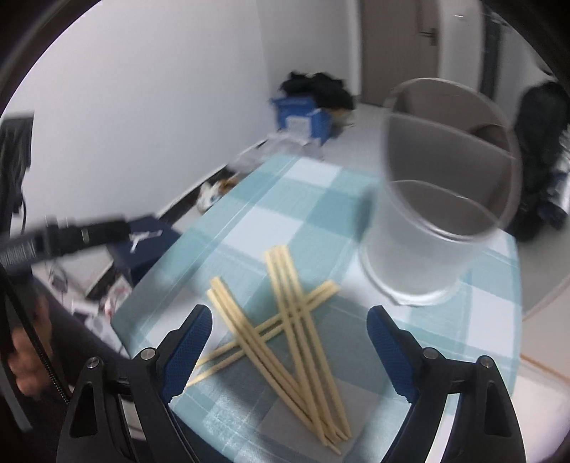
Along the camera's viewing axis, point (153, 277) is 22.8 centimetres out.
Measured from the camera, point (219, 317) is 19.5 centimetres away.
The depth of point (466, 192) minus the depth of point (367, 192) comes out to -15.9 centimetres.
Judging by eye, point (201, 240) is 25.8 centimetres from the camera.
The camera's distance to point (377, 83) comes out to 177.1 centimetres.
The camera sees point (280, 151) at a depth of 100.7 centimetres.
